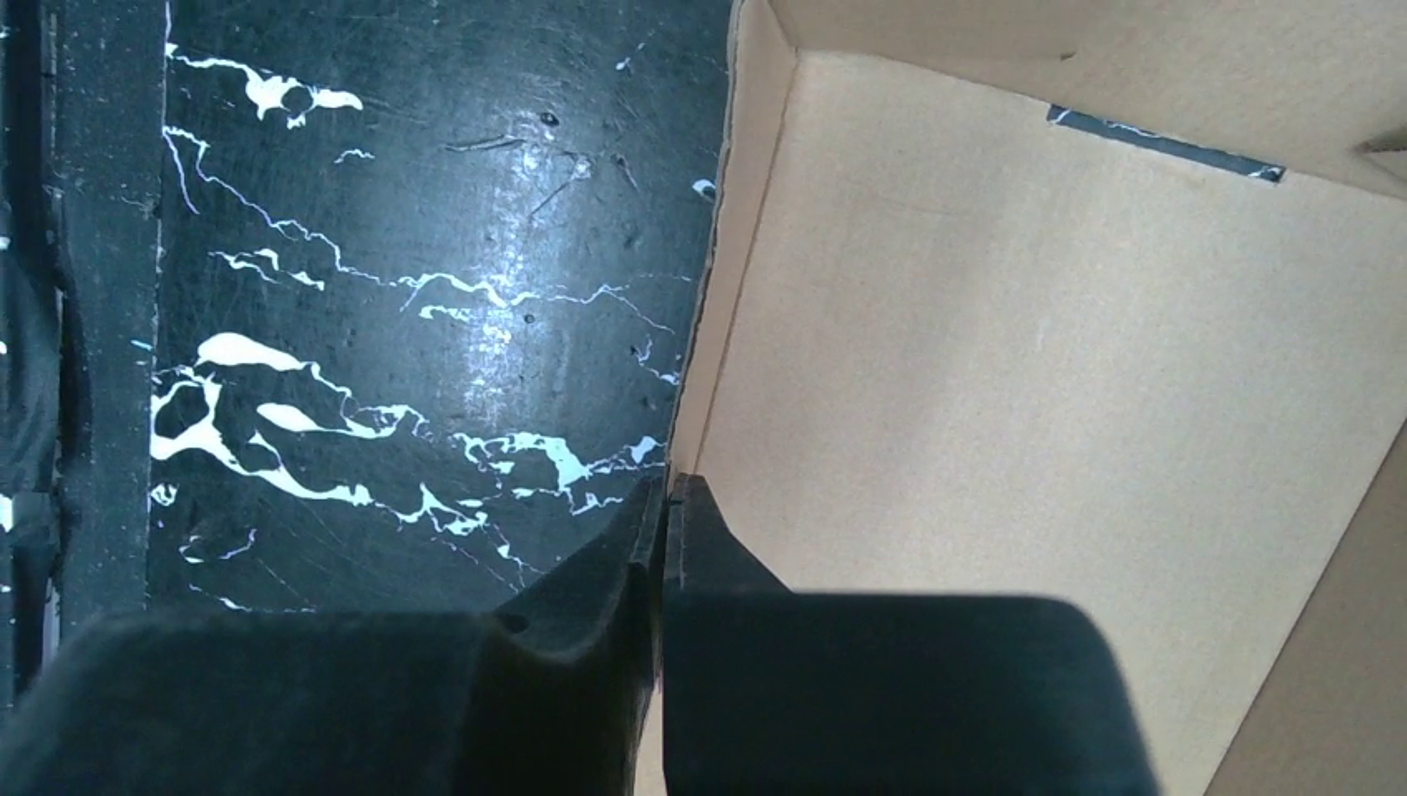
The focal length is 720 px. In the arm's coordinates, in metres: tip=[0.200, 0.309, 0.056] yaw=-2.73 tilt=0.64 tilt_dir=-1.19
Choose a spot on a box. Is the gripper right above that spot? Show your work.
Box: pixel (1047, 377)
Spot straight below the gripper: (669, 438)
Offset right in the picture ≈ 0.095 m
Offset up in the picture ≈ 0.016 m
Picture right, in the arm's axes = (cos(yaw), sin(yaw)) = (cos(-2.73), sin(-2.73)) = (-0.916, -0.400)
Picture up, in the arm's axes = (-sin(yaw), cos(yaw)) = (0.400, -0.916)
Move = offset right × picture right + offset up × picture up = 0.095 × (-0.916, -0.400) + 0.016 × (0.400, -0.916) = (-0.081, -0.053) m
Goal = tip + move = (0.200, 0.309) + (-0.081, -0.053) = (0.119, 0.256) m
Distance to move = √((-0.081)² + (-0.053)²) = 0.097 m
Lined up (within 0.02 m)? 0.097 ≥ 0.02, so no
